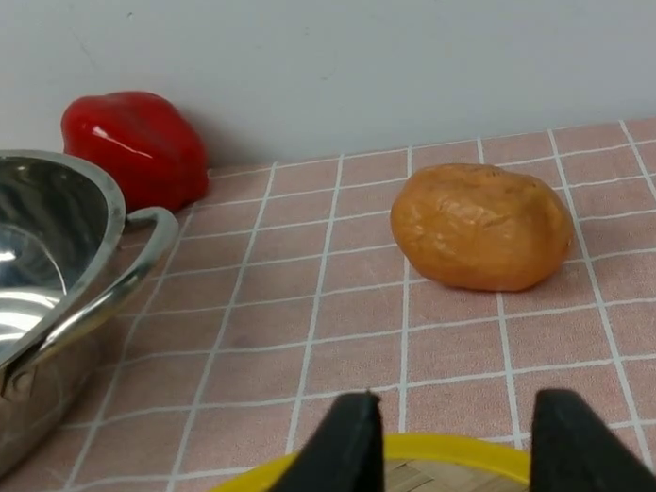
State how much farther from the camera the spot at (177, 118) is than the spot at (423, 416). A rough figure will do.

about 201 mm

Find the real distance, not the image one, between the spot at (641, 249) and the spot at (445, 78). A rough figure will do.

about 184 mm

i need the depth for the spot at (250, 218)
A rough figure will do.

about 530 mm

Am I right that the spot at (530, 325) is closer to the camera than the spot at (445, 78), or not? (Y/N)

Y

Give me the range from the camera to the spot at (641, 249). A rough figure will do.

about 398 mm

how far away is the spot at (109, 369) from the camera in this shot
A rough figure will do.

about 430 mm

